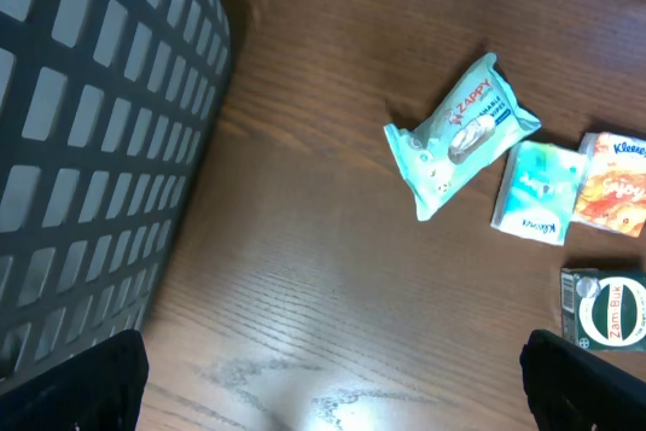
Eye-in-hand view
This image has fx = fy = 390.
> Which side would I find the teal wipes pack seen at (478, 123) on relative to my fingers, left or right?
right
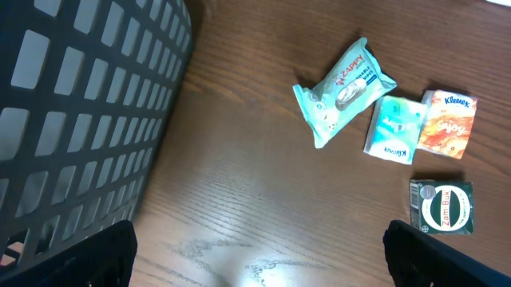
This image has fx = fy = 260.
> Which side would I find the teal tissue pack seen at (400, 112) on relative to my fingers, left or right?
right
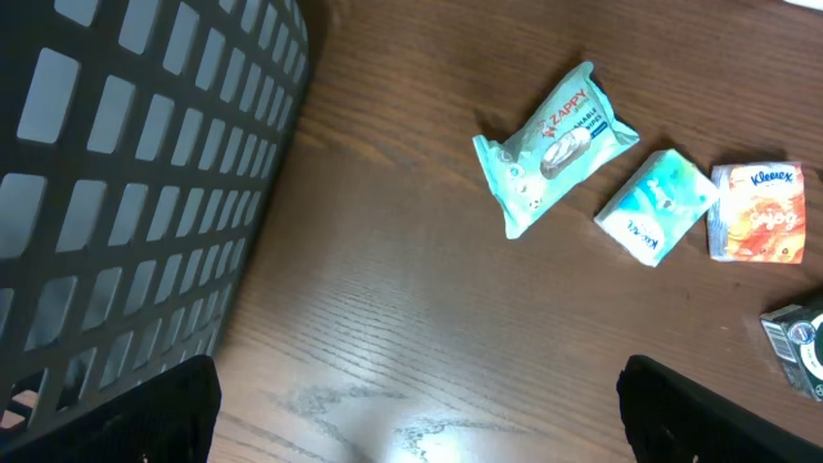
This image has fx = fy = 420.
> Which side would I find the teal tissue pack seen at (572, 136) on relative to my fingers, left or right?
right
